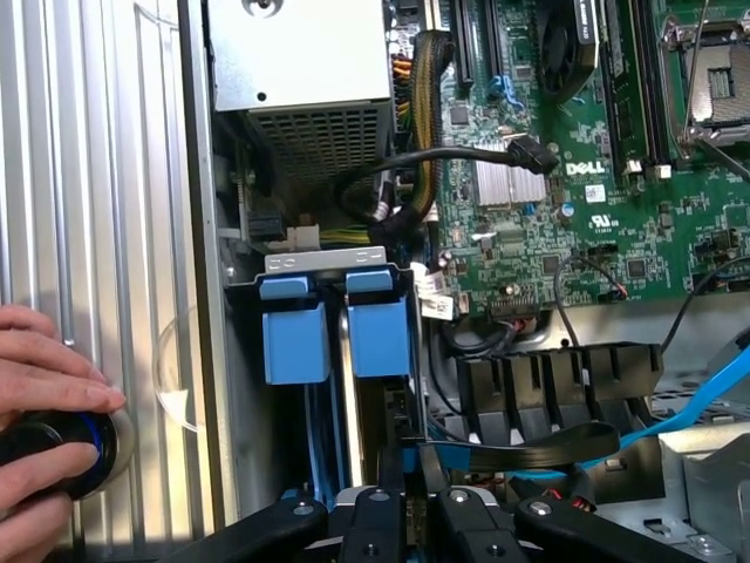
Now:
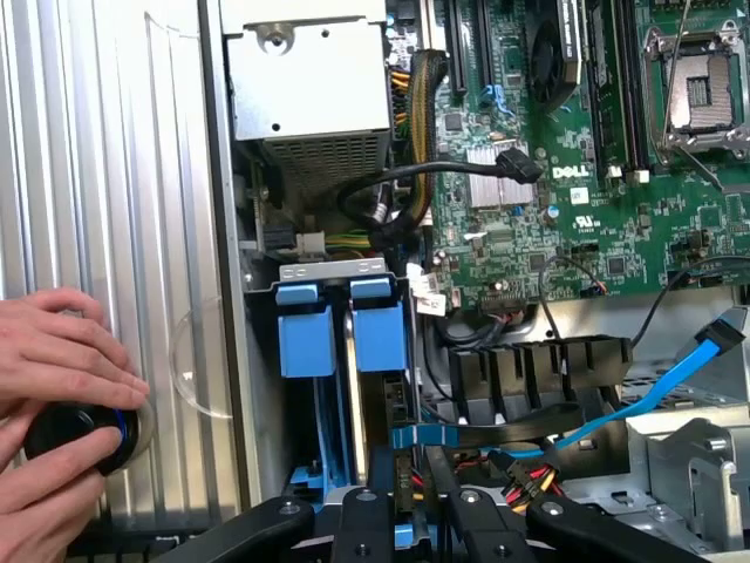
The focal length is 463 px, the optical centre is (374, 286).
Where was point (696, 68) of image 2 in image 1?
[718, 59]
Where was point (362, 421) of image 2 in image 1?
[360, 436]
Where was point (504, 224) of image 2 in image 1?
[515, 224]
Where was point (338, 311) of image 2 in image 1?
[332, 310]
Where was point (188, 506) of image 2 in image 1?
[170, 533]
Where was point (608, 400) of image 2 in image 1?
[638, 414]
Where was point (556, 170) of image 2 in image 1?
[569, 166]
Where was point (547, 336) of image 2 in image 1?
[563, 344]
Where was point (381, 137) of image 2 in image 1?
[381, 111]
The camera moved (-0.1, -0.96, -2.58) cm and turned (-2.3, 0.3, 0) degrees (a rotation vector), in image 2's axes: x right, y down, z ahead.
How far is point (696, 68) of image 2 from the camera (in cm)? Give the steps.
Same point in image 1: (718, 59)
Lens distortion: small
Without the rotation = (718, 59) rotated by (2.3, -0.3, 0) degrees = (721, 36)
Disparity in y = 36 - 68 = -32 px
Pixels from centre = 36 - 286 = -250 px
Depth = (focal length * move down - pixels from centre * move ahead) / disparity = (463 * (-0.96) - (-250) * (-2.58)) / (-32) = (-444.48 - 645) / (-32) = -1089.48 / (-32) = 34.0 cm
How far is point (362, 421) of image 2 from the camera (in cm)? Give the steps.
Same point in image 1: (360, 436)
Lens distortion: small
Without the rotation = (360, 436) rotated by (2.3, -0.3, 0) degrees = (358, 416)
Disparity in y = 416 - 421 = -5 px, too small to triangulate
Depth ~ 20.0 cm
